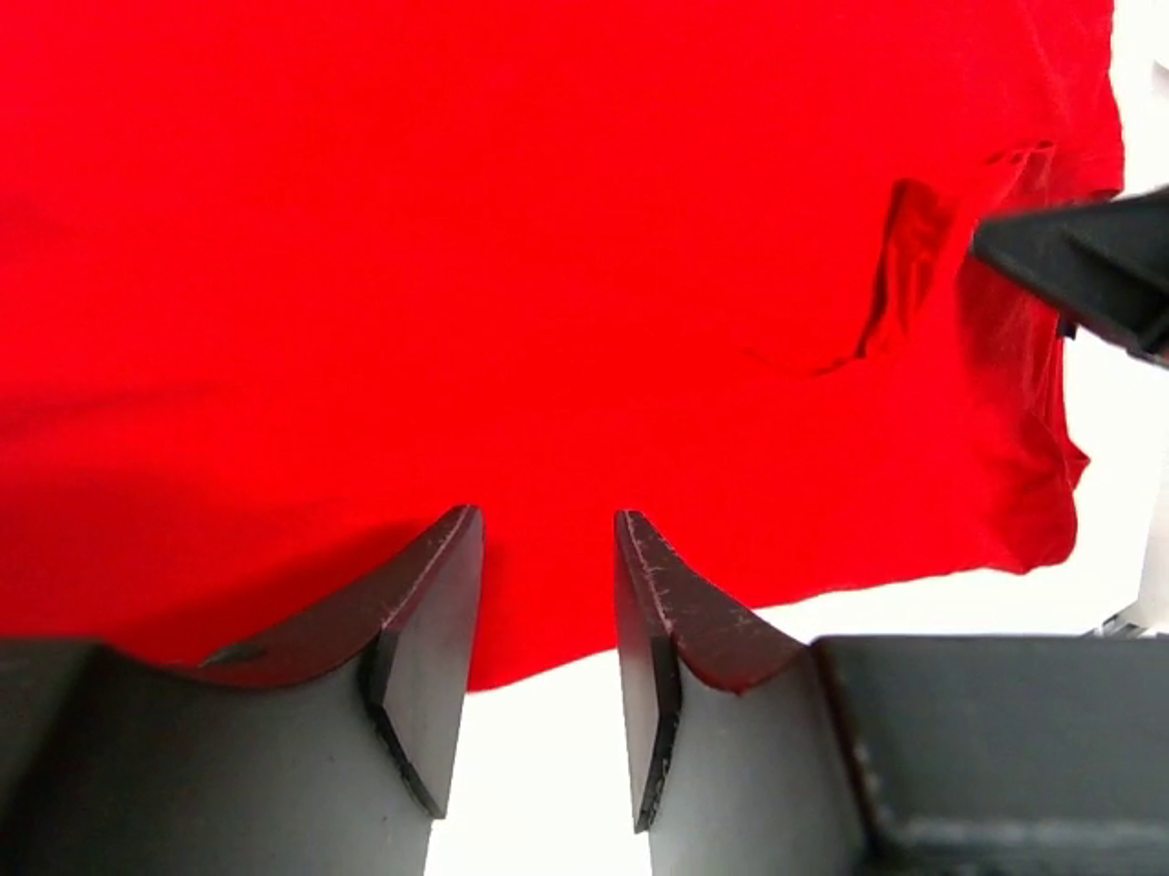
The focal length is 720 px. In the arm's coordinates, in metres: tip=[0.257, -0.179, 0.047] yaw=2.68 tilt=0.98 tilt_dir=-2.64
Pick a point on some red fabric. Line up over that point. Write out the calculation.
Red fabric: pixel (514, 239)
Spot straight below the gripper: (458, 498)
Error right in the image ≈ 0.016 m
Error up in the image ≈ 0.063 m
Image right, in the arm's axes = (cos(yaw), sin(yaw)) = (cos(2.68), sin(2.68)) = (-0.895, 0.445)
Image up, in the arm's axes = (-sin(yaw), cos(yaw)) = (-0.445, -0.895)
Move = error right · image right + error up · image up = 0.016 · (-0.895, 0.445) + 0.063 · (-0.445, -0.895) = (-0.042, -0.049) m
Target = tip + move = (0.257, -0.179) + (-0.042, -0.049) = (0.215, -0.228) m
Distance to move = √((-0.042)² + (-0.049)²) = 0.065 m
Already lined up (within 0.02 m)? 0.065 ≥ 0.02, so no
